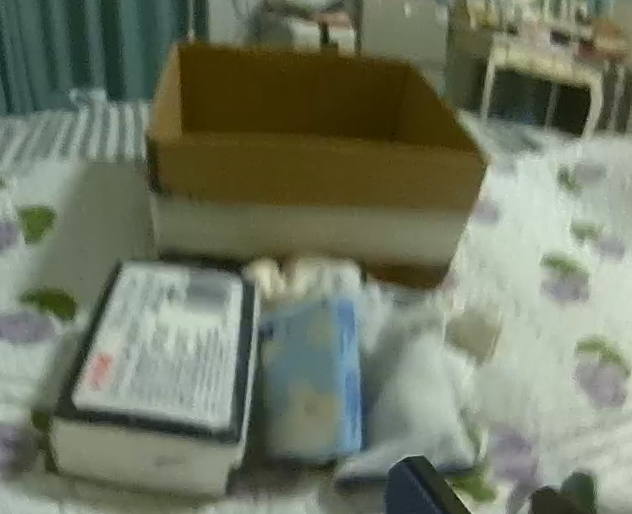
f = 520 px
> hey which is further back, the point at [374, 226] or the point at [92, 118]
The point at [92, 118]
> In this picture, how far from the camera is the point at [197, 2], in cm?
Around 200.4 cm
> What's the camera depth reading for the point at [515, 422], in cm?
Around 26.7 cm
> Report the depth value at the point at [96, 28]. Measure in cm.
Around 193.2 cm
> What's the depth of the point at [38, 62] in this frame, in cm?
Around 189.3 cm
